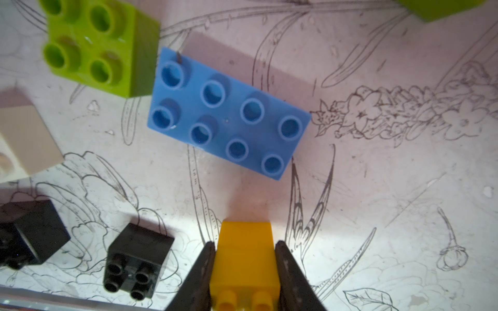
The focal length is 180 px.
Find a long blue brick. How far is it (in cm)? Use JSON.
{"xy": [229, 116], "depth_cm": 7.2}
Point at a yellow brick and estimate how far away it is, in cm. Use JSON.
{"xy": [244, 259], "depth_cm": 8.6}
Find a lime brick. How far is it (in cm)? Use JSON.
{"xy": [100, 46], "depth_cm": 6.5}
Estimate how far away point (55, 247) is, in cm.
11.5
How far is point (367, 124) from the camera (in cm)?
9.1
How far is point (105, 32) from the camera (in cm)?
6.1
